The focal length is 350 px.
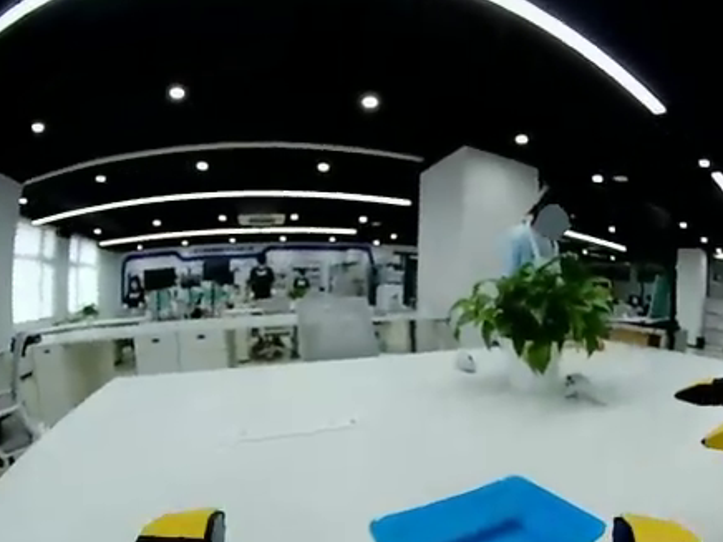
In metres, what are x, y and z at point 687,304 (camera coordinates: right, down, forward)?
(4.860, 0.188, 3.581)

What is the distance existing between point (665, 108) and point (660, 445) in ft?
8.518

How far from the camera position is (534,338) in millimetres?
675

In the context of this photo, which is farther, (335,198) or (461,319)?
(335,198)

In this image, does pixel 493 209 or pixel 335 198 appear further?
pixel 335 198

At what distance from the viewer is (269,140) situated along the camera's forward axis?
11.560 feet

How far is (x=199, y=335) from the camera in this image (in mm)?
2370

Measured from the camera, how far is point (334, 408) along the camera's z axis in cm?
66.7

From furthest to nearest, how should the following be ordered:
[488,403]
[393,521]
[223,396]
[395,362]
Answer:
1. [395,362]
2. [223,396]
3. [488,403]
4. [393,521]

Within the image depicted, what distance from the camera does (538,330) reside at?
2.204ft

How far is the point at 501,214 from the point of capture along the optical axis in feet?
10.291

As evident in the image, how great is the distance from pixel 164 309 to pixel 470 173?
4.440 metres

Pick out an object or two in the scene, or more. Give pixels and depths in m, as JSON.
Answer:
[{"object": "potted plant", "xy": [536, 307], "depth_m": 0.654}]

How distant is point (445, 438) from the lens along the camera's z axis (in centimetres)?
50.1

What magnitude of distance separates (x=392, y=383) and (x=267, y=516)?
576 mm

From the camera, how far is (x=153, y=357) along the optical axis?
2.244m

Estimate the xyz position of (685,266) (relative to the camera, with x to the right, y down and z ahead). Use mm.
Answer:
(4869, -416, 3676)

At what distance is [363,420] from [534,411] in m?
0.340
